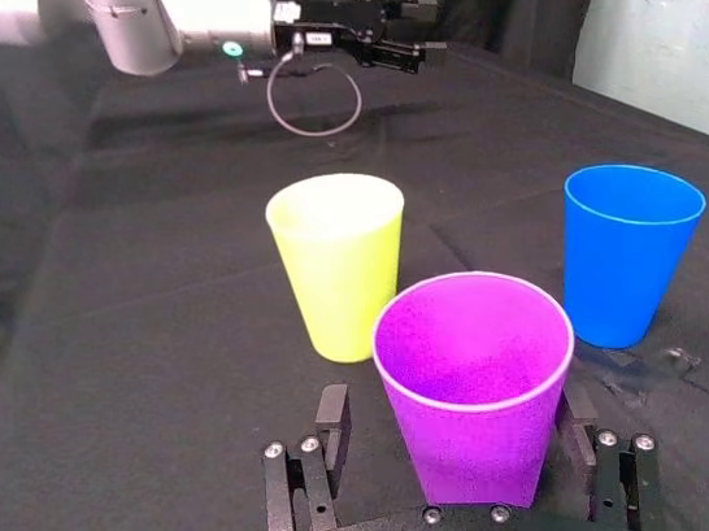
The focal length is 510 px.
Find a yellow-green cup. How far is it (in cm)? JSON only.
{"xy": [339, 260], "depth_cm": 21.7}
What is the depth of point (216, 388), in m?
0.25
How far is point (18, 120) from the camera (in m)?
0.84
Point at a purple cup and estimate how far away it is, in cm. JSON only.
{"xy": [474, 388], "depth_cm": 19.1}
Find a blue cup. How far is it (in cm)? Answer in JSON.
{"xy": [630, 252], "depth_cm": 22.6}
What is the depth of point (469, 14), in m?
0.92
